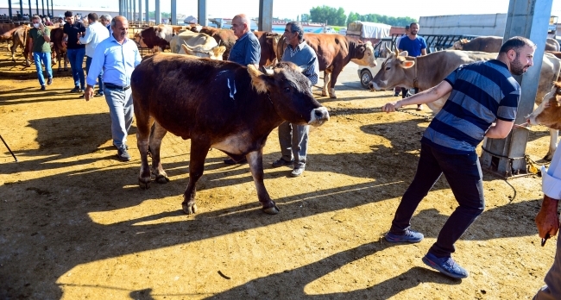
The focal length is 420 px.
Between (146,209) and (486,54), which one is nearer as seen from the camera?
(146,209)

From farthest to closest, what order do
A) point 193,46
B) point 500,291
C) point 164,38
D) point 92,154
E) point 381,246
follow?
point 164,38 → point 193,46 → point 92,154 → point 381,246 → point 500,291

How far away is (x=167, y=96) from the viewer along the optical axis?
5.02 meters

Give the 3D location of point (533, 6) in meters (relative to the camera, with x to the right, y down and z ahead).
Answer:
(3.56, -2.02, 5.86)

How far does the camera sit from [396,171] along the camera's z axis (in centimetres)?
658

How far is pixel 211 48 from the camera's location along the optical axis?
1076cm

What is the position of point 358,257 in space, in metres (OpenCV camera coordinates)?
(0.78, 1.07, 4.14)

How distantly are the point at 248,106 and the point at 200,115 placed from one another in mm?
537

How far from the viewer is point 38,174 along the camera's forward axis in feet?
19.2

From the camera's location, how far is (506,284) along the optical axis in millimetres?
3816

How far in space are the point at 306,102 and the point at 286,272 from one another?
1674 millimetres

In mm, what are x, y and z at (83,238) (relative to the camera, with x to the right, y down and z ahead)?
(-2013, 903, 4262)

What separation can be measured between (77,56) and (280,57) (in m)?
5.60

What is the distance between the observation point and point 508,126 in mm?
3461

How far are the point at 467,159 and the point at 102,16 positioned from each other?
10578 millimetres

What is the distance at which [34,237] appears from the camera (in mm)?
4230

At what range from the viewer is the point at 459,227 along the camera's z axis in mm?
3658

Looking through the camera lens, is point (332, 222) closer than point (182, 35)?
Yes

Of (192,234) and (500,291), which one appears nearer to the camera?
(500,291)

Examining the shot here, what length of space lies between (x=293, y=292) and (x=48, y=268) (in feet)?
7.23

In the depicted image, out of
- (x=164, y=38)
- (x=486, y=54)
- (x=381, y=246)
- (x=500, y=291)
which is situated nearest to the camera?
(x=500, y=291)

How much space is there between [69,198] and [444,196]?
4.86 m

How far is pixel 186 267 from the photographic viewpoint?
385 centimetres
